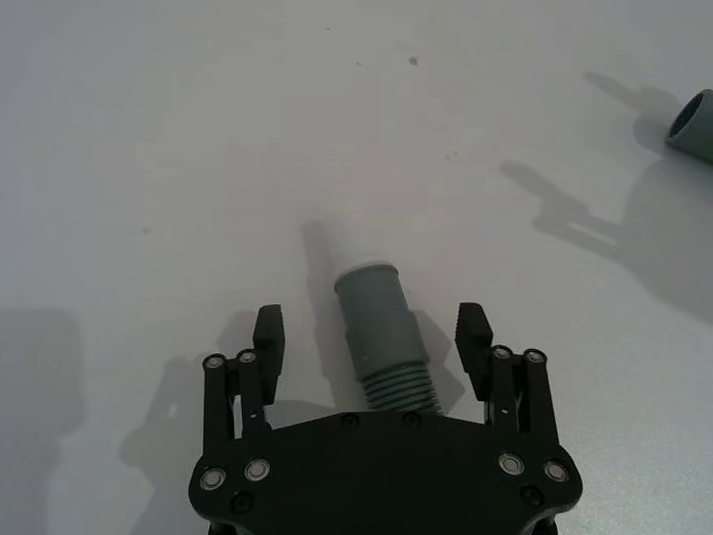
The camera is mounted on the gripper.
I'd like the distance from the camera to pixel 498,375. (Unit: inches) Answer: About 5.7in.
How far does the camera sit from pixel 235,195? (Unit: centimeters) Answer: About 22.6cm.
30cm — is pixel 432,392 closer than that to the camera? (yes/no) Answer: Yes.
